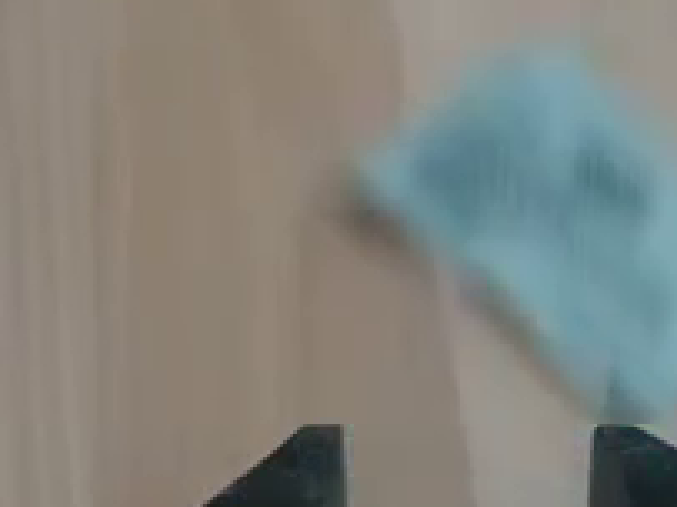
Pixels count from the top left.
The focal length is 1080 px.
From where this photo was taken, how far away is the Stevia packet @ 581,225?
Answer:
About 6.0 in from the camera.
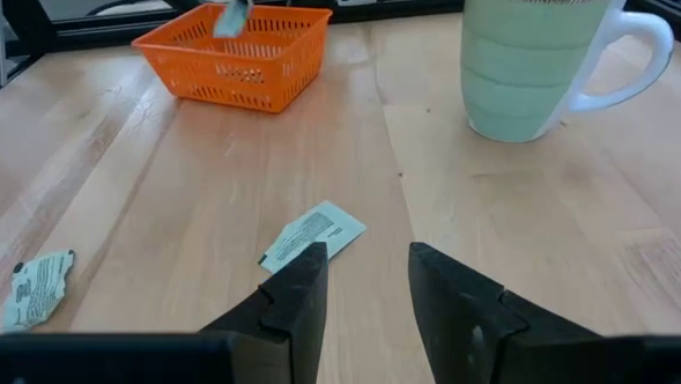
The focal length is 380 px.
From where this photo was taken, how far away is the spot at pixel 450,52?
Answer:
About 15.6 in from the camera.
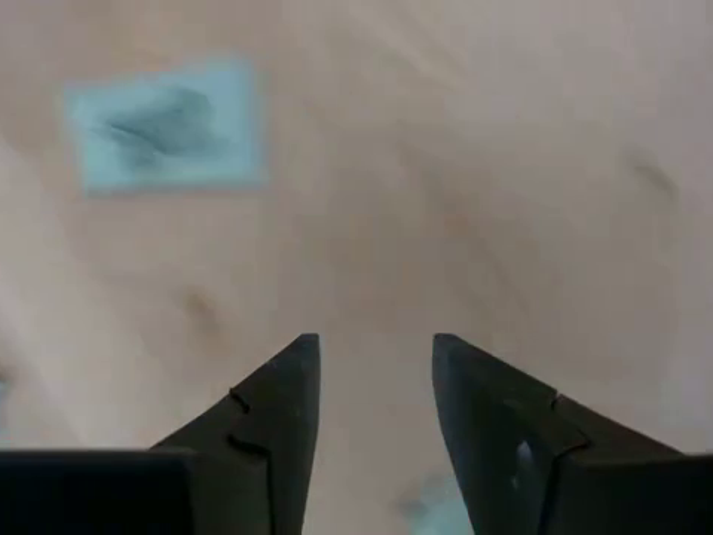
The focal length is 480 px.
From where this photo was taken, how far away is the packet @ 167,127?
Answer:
About 5.7 in from the camera.
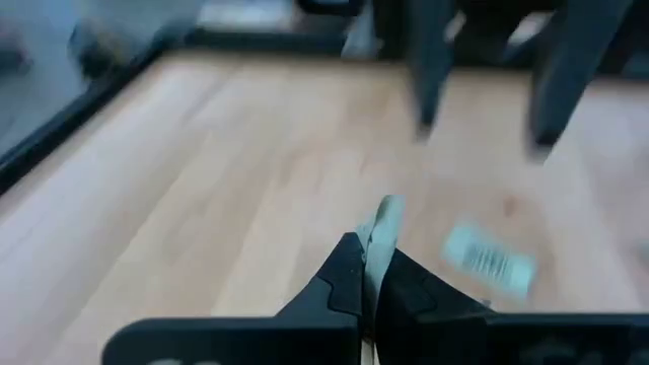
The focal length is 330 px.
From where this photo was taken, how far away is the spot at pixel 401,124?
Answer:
About 14.0 in from the camera.
